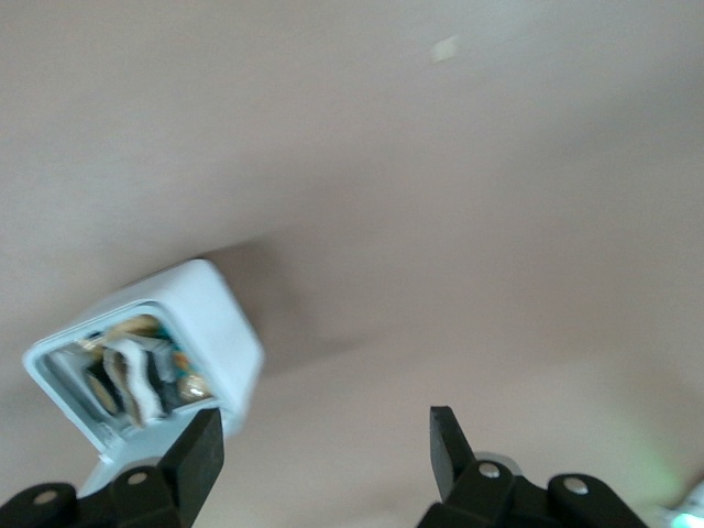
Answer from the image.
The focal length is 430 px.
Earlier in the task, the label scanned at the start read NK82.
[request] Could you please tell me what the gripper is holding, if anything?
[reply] Nothing; the jaws are open.
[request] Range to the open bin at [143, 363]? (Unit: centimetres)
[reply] Estimated at 37.9 centimetres.
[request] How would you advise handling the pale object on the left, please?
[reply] Please keep it steady and avoid tipping it further, so that the items inside don't spill out.
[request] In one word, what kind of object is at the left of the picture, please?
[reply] Container
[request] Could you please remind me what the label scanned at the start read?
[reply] It read NK82.
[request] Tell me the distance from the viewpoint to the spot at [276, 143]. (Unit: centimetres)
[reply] The depth is 41.2 centimetres.
